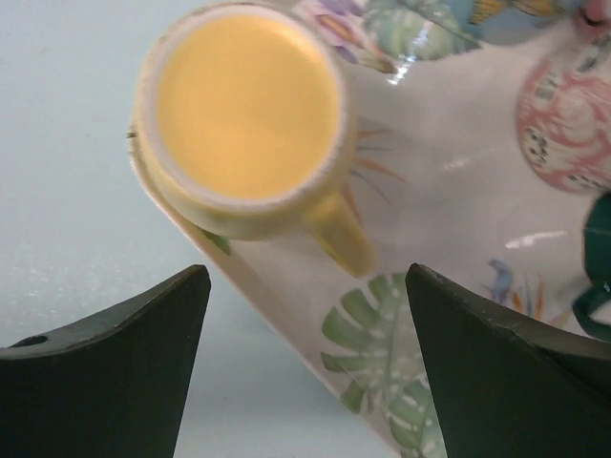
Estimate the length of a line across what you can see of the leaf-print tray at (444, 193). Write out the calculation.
True size ≈ 24.6 cm
Opposite edges: (264, 316), (571, 29)
Size in the image = sqrt((571 - 264)^2 + (316 - 29)^2) = 420 px
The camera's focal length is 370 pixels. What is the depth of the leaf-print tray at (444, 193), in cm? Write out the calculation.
Distance = focal length * true size / size in the image = 370 * 24.6 / 420 = 21.7 cm
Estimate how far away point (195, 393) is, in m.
0.20
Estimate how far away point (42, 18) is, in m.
0.18
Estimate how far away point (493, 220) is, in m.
0.22
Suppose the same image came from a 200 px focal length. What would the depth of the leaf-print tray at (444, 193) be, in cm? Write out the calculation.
Distance = focal length * true size / size in the image = 200 * 24.6 / 420 = 11.7 cm
